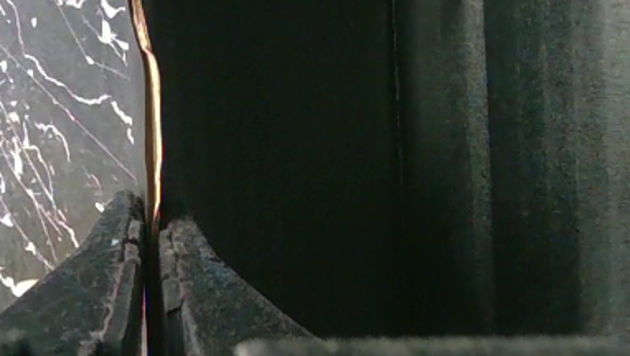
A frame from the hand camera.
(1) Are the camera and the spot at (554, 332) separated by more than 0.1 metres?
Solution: yes
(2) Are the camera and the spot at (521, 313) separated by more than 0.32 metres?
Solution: no
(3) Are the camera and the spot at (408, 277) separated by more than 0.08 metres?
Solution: yes
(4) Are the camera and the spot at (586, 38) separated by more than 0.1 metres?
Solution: yes
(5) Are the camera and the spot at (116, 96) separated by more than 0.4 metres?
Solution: no
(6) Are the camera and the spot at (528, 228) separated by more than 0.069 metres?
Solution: yes
